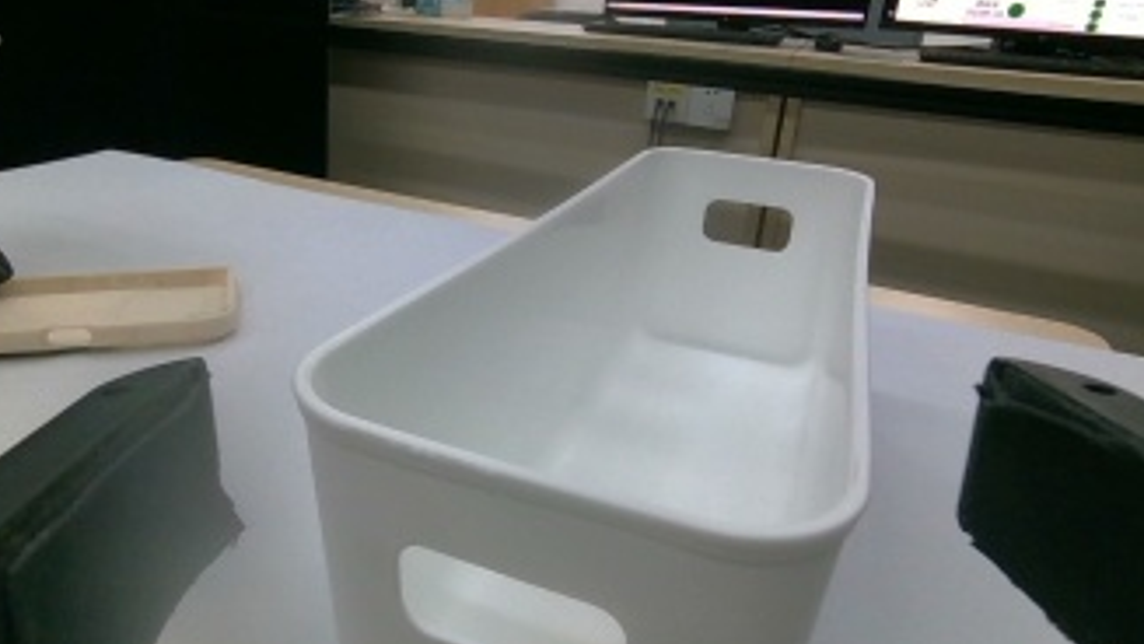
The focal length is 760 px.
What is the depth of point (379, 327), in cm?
15.9
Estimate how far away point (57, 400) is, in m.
0.309
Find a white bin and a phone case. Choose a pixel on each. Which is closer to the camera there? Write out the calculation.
White bin: at (585, 421), depth ~ 30.5 cm
Phone case: at (117, 306), depth ~ 39.3 cm
Compare the depths: 30.5 < 39.3
Closer: white bin
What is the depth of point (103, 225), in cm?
51.1
